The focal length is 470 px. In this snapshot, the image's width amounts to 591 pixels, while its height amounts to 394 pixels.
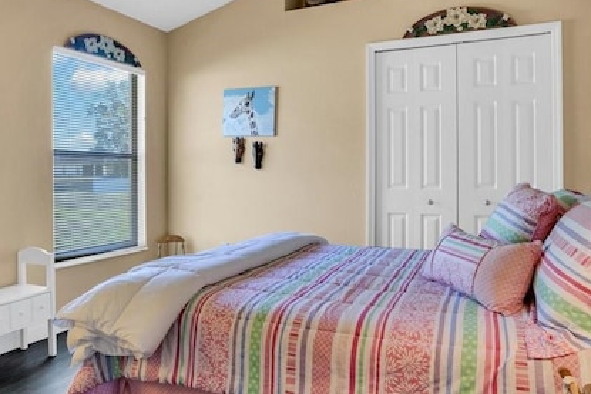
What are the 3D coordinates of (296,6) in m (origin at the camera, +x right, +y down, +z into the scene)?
(0.01, -1.73, 4.09)

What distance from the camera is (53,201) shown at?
347cm

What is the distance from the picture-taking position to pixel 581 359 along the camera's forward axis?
1311 millimetres

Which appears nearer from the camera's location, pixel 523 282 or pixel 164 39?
pixel 523 282

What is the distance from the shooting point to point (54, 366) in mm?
2964

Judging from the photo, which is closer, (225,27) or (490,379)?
(490,379)

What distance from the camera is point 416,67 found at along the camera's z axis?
11.6ft

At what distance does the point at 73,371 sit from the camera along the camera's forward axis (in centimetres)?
287

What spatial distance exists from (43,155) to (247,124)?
1.62 m

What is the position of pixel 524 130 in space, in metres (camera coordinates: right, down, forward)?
(1.62, -0.48, 3.27)

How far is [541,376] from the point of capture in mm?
1320

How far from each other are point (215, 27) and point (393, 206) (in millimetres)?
2295

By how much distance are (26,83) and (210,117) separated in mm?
1558

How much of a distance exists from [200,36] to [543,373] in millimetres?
3908

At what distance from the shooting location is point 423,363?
4.65 ft

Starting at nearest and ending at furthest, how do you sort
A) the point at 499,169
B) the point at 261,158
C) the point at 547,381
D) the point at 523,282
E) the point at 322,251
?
the point at 547,381
the point at 523,282
the point at 322,251
the point at 499,169
the point at 261,158

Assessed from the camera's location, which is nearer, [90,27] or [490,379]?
[490,379]

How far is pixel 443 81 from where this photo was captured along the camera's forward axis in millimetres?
3463

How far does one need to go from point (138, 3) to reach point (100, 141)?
1207 mm

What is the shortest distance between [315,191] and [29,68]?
2320 millimetres

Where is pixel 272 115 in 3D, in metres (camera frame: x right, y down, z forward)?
(-0.20, -0.71, 3.98)

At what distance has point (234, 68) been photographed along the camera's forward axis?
415 centimetres

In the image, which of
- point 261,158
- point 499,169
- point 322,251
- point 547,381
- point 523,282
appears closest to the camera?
point 547,381
